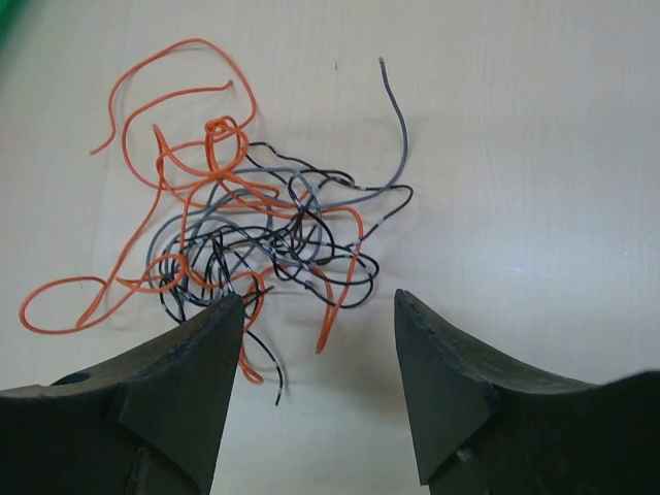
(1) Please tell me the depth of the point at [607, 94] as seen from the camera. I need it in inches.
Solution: around 7.3 inches
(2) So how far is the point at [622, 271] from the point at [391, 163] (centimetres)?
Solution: around 11.4 centimetres
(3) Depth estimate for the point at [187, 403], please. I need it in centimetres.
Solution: around 9.1 centimetres
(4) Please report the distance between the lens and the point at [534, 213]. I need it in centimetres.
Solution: around 18.6 centimetres
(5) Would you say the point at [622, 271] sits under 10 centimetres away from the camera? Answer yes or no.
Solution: no
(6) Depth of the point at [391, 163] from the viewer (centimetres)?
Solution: around 20.5 centimetres
